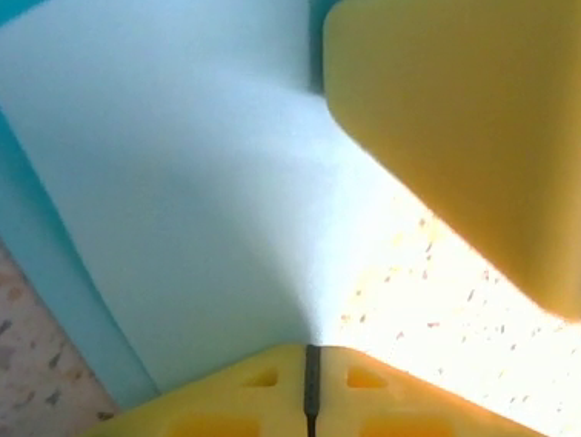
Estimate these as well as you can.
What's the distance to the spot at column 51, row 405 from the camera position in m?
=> About 0.073 m.
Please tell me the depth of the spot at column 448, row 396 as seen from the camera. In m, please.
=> About 0.075 m.
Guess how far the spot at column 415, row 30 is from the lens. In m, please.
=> About 0.058 m.
